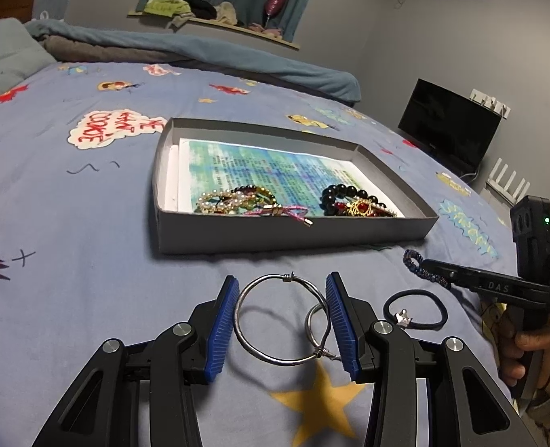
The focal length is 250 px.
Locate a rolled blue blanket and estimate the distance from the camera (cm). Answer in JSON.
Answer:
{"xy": [203, 46], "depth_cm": 86.6}

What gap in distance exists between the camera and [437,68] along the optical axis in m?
1.365

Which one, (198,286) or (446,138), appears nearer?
(198,286)

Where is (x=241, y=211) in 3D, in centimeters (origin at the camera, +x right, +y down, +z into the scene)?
(-2.9, -1.0, 20.8)

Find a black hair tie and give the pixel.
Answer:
[415,308]

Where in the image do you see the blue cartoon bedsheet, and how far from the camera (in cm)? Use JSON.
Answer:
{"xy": [82, 215], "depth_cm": 14.9}

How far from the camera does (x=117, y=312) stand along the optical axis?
0.108 metres

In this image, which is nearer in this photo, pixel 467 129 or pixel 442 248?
pixel 442 248

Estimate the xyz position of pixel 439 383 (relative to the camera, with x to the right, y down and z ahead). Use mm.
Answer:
(52, 52, 54)

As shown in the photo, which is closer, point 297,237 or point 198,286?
point 198,286

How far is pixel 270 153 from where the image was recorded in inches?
12.86

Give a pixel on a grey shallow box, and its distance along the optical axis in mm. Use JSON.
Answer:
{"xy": [283, 232], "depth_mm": 174}

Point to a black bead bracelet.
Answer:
(344, 195)

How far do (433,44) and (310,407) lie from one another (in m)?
2.367

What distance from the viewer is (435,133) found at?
1.338 m

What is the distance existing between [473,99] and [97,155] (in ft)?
6.555

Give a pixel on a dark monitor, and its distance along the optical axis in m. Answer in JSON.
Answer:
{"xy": [449, 127], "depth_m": 1.231}

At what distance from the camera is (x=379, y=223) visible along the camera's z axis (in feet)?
0.675

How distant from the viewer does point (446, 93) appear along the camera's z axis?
3.935ft

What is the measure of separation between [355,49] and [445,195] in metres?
2.447

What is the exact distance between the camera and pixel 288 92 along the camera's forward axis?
3.095 ft

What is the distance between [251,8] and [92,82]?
2.560 metres

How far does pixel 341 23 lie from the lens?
1.835 meters
